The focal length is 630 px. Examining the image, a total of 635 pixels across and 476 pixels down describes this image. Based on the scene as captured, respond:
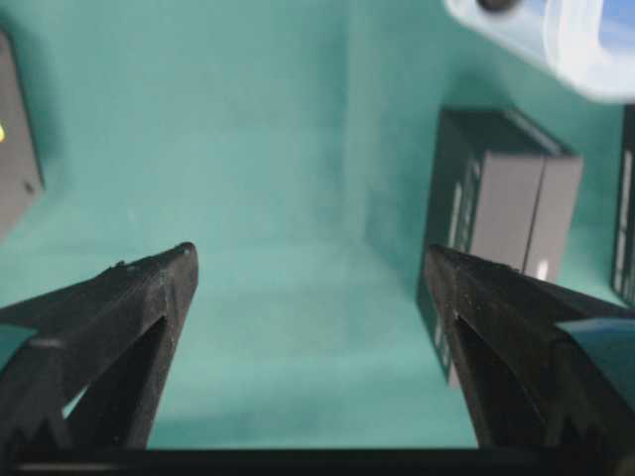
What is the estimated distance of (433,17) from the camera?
37.0 centimetres

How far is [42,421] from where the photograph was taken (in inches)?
3.55

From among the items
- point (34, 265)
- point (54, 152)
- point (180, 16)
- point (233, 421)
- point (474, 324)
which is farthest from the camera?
point (233, 421)

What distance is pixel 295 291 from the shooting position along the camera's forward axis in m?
0.443

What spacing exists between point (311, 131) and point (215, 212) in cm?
8.1

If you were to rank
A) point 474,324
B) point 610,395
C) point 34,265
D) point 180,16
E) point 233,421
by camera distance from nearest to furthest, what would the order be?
point 610,395, point 474,324, point 180,16, point 34,265, point 233,421

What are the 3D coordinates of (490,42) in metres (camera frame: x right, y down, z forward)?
(0.111, -0.115, 0.380)

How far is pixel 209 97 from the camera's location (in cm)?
37.6

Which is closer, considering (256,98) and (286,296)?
(256,98)

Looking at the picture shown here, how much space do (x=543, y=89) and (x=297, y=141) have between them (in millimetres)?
158

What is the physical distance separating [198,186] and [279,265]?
7.8 cm

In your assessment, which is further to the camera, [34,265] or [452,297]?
[34,265]

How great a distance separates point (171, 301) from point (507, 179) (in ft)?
0.747

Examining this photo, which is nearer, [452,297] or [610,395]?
[610,395]

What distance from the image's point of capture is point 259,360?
46.8 cm

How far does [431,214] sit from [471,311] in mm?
291

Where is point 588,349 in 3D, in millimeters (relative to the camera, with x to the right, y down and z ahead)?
(41, 17, 93)

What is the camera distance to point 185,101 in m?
0.376

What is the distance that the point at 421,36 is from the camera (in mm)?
374

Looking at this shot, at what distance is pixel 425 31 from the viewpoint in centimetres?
37.3

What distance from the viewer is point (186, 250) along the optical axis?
156 millimetres

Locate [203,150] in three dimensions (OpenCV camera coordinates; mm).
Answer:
(-64, -51, 390)

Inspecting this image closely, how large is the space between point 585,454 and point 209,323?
380mm
